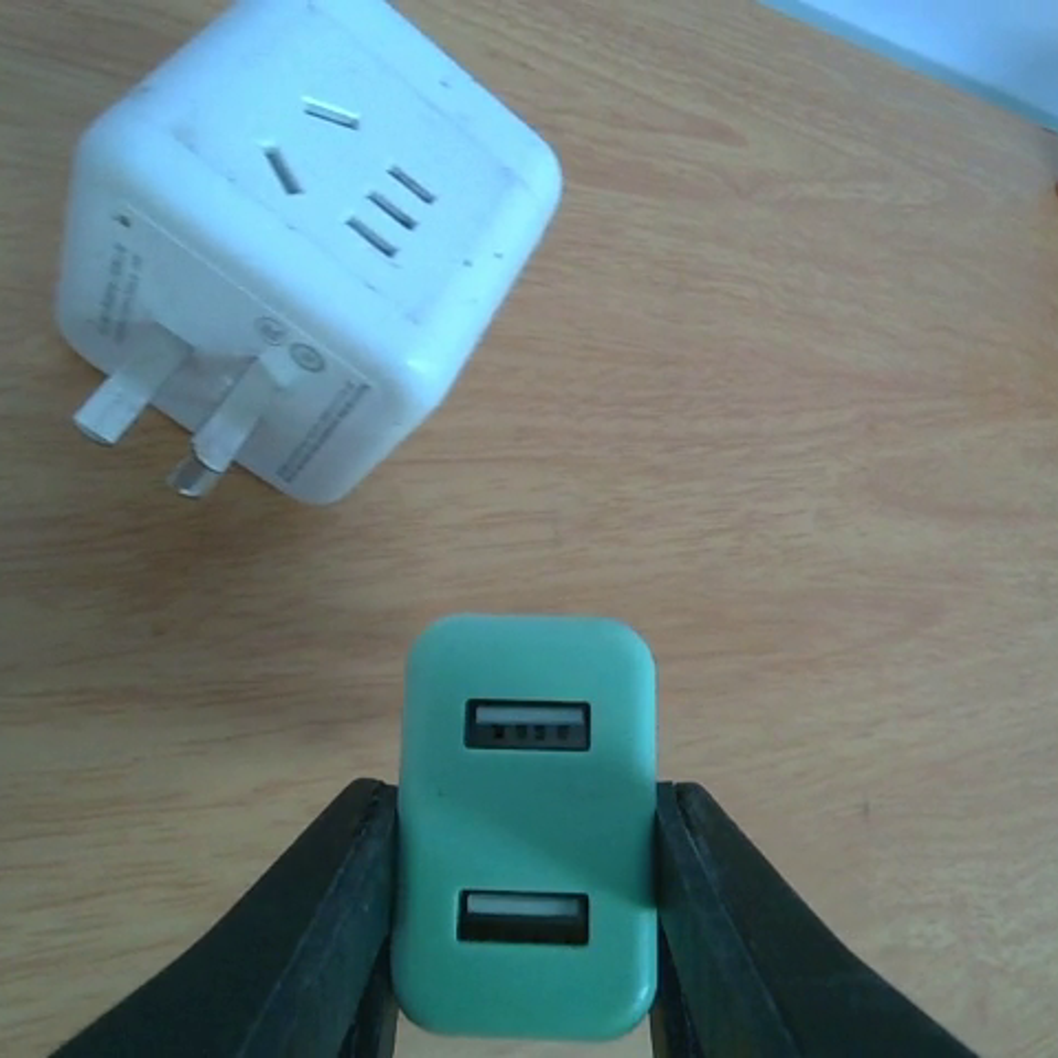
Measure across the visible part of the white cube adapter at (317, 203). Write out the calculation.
True span ≈ 7.9 cm
Edges: (109, 444), (446, 56)
Span in pixels = √((446 − 109)² + (444 − 56)²) = 514 px
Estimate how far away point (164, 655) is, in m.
0.143
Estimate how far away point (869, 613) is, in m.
0.239
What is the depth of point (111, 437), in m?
0.120
